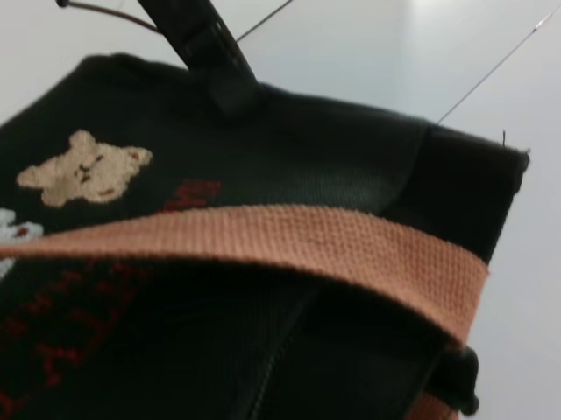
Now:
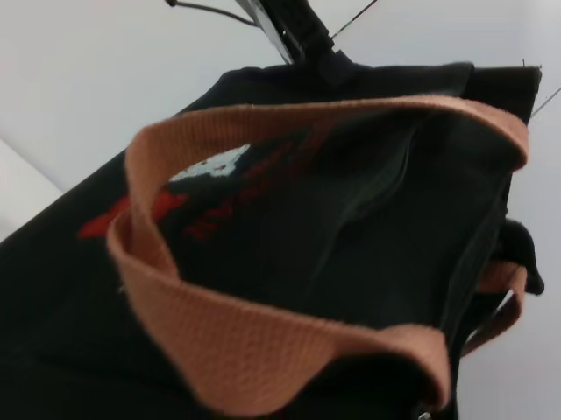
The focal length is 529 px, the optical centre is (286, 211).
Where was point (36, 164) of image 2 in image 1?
out of view
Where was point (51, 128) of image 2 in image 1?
out of view
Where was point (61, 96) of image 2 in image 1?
out of view
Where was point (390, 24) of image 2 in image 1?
[270, 57]
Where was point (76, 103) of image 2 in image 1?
out of view
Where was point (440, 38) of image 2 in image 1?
[319, 76]
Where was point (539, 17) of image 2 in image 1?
[411, 64]
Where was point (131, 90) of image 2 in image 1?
out of view
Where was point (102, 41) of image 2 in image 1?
out of view
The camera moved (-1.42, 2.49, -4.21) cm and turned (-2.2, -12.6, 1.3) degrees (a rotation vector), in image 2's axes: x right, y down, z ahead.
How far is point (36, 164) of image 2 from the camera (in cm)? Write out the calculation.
In image 1: out of view, so can't triangulate
Depth ≈ 81.1 cm
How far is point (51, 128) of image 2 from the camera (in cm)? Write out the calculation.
In image 1: out of view, so can't triangulate
Depth ≈ 79.4 cm
